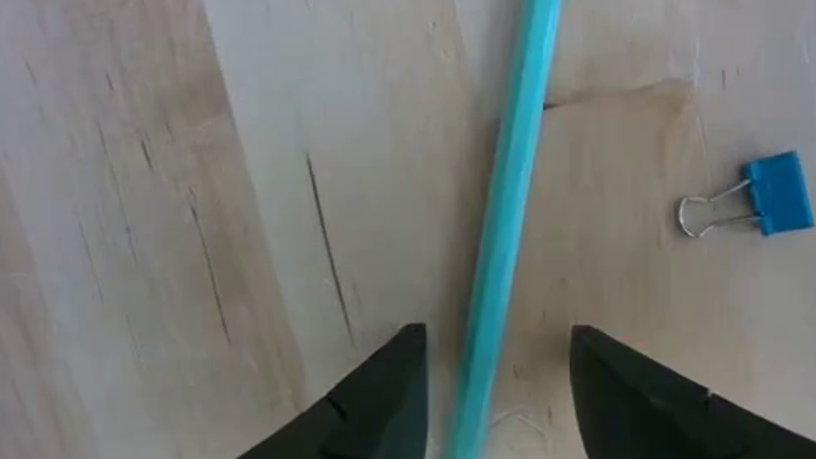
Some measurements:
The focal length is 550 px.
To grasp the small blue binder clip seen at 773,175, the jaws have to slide right.
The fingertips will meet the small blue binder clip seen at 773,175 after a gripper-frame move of 49 mm right, 34 mm up and 7 mm forward.
